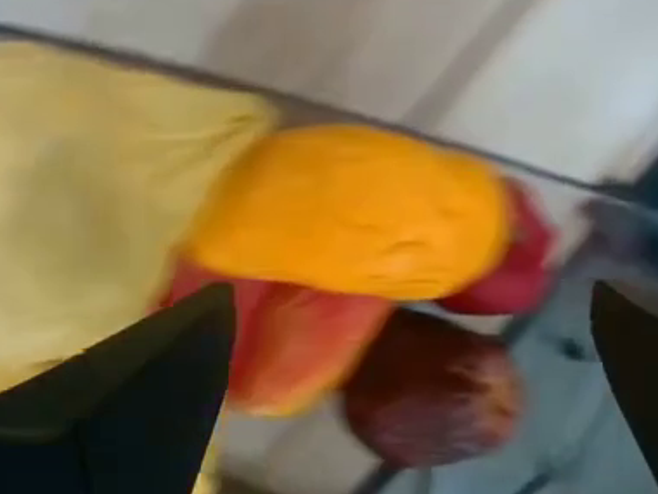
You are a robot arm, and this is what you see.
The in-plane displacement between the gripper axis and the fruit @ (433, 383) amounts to 1 inch right and 4 inches down.
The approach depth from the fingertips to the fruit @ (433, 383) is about 4 inches.
